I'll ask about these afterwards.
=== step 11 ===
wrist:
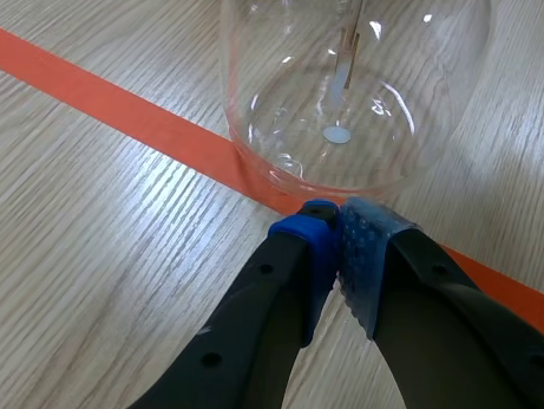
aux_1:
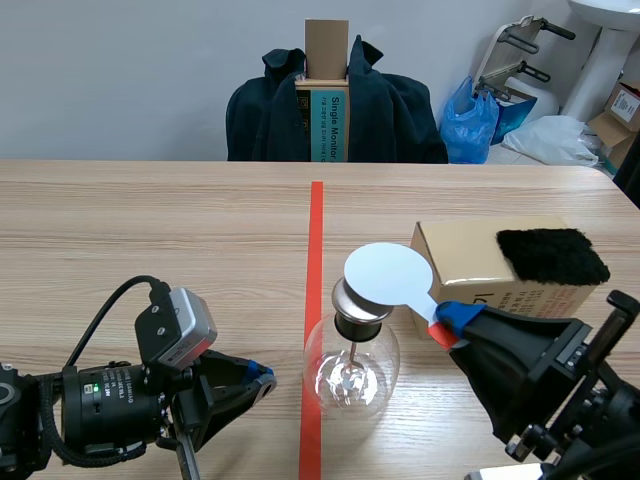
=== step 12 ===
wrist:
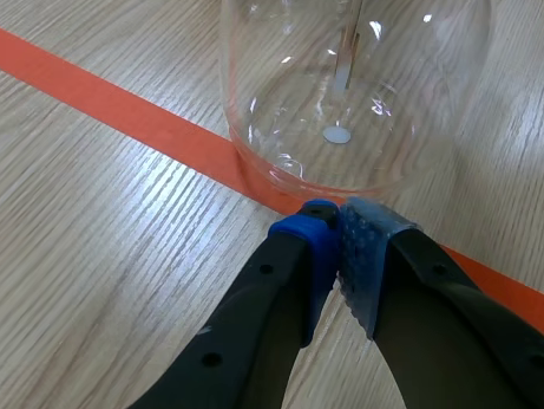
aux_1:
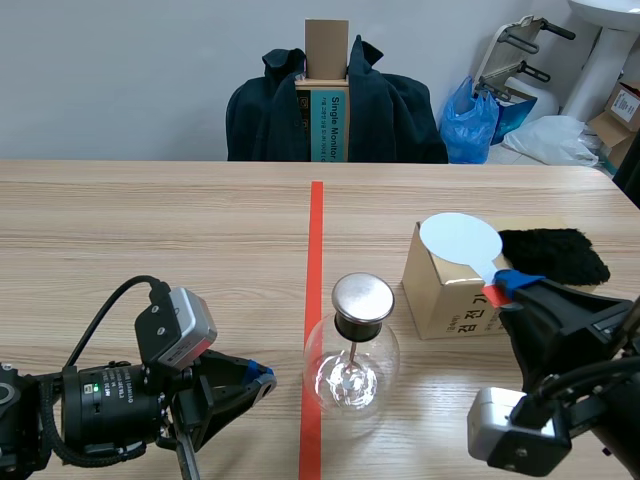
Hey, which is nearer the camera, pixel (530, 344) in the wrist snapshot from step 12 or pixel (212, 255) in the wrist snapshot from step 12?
Weighing pixel (530, 344) in the wrist snapshot from step 12 against pixel (212, 255) in the wrist snapshot from step 12 for camera distance, the nearer is pixel (530, 344) in the wrist snapshot from step 12.
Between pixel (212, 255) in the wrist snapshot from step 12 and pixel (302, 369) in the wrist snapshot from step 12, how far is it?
The distance from pixel (302, 369) in the wrist snapshot from step 12 to pixel (212, 255) in the wrist snapshot from step 12 is 5.3 cm.
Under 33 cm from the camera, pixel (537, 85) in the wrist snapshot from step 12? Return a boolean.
True
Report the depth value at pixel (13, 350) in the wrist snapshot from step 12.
Measured from the camera, pixel (13, 350) in the wrist snapshot from step 12 is 16.3 cm away.
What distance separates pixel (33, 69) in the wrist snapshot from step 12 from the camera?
The distance from the camera to pixel (33, 69) in the wrist snapshot from step 12 comes out to 22.4 cm.
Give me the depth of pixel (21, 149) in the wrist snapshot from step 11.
Pixel (21, 149) in the wrist snapshot from step 11 is at a depth of 20.2 cm.
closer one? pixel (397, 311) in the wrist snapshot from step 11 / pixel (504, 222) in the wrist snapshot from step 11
Between pixel (397, 311) in the wrist snapshot from step 11 and pixel (504, 222) in the wrist snapshot from step 11, the one closer to the camera is pixel (397, 311) in the wrist snapshot from step 11.
